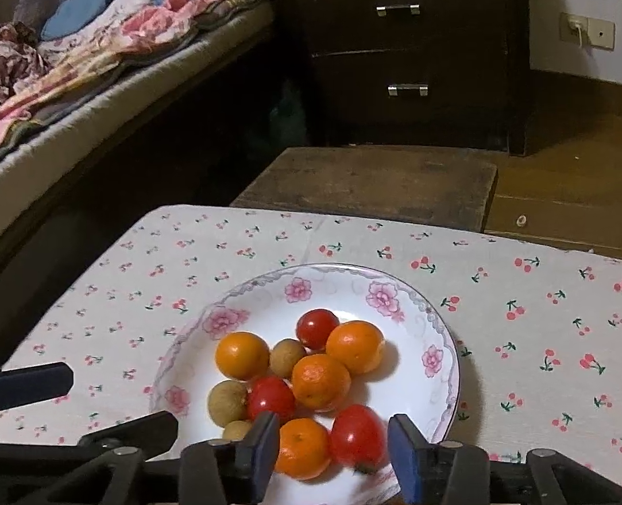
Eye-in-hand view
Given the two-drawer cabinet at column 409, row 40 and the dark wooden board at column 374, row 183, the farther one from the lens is the two-drawer cabinet.
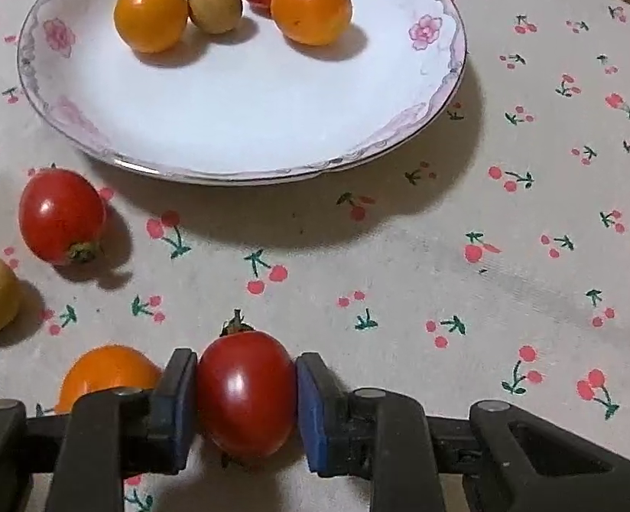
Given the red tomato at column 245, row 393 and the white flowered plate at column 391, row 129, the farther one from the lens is the white flowered plate.
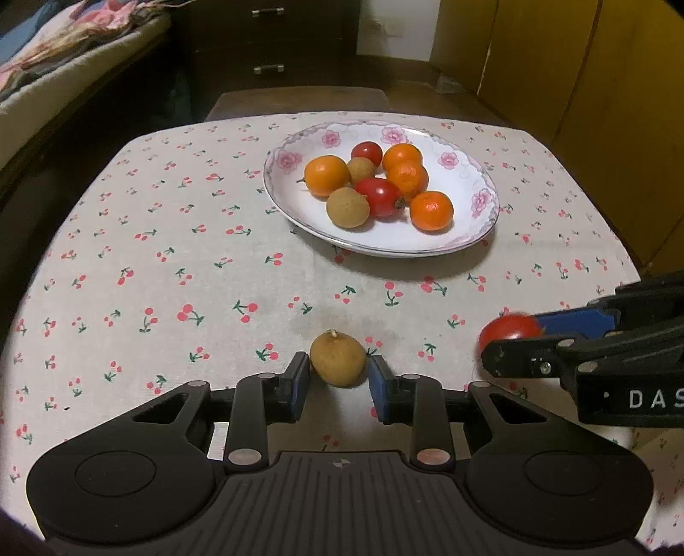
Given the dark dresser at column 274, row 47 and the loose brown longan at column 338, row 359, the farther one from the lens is the dark dresser.
